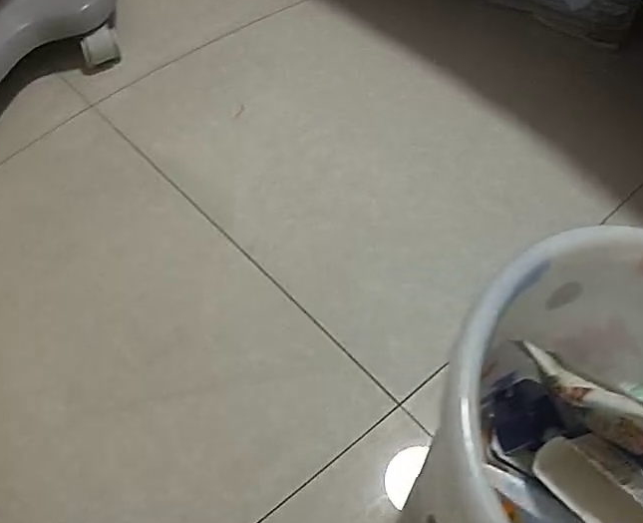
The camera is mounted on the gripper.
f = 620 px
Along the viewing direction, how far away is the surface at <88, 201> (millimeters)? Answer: Roughly 691 millimeters.
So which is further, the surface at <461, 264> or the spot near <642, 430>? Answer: The surface at <461, 264>.
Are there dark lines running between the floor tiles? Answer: Yes, there are.
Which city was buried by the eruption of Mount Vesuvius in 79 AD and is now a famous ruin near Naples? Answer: The city was Pompeii.
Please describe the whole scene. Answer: The photo looks down at a beige tiled floor with thin dark lines between the tiles. A pale bin with some discarded items inside is at the lower right, and part of a grey object with a small white foot or wheel shows at the upper left. A shadow falls across the upper right, and there is a bright white patch on the floor beside the bin.
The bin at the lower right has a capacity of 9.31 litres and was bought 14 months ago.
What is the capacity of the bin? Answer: 9.31 litres
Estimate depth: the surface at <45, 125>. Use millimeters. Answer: Roughly 785 millimeters.
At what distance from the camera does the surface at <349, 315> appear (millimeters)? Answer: Roughly 591 millimeters.
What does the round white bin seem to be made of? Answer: Plastic
